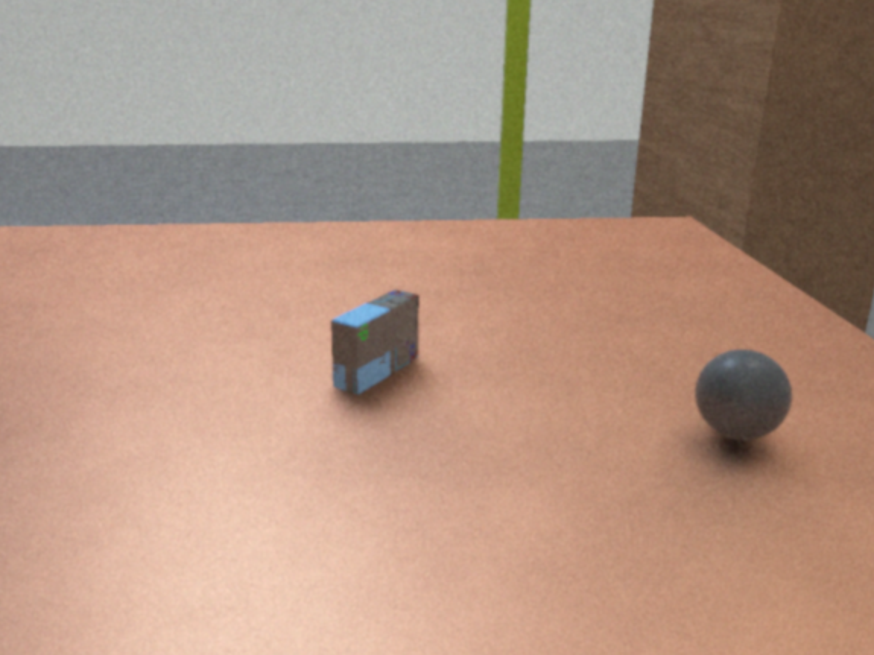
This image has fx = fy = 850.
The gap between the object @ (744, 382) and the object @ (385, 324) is 15.4 centimeters.
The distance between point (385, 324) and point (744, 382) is 18.0 centimeters.
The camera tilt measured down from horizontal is 22°.
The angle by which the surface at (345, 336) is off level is 90°.
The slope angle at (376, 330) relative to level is 90°.
